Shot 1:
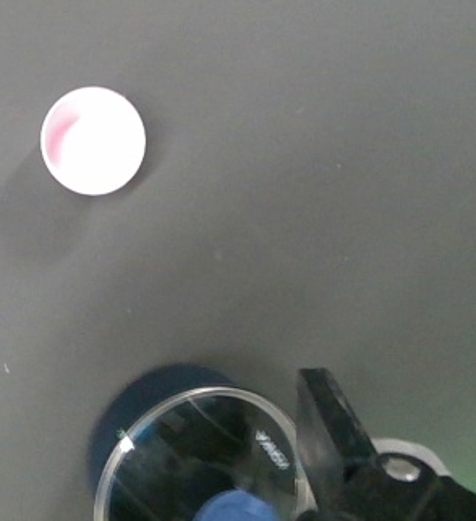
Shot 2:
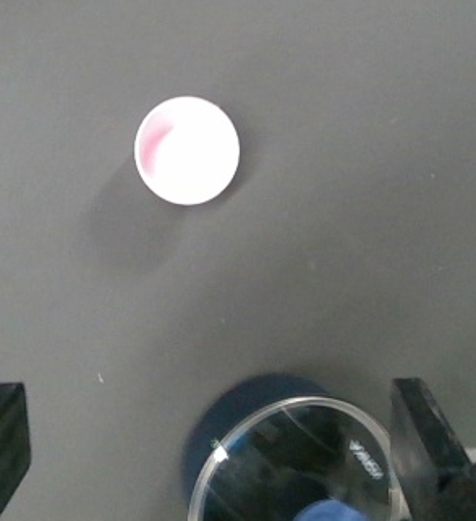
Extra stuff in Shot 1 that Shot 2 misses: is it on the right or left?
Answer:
Right.
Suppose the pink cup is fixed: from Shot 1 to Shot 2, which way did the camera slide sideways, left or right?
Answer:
Left.
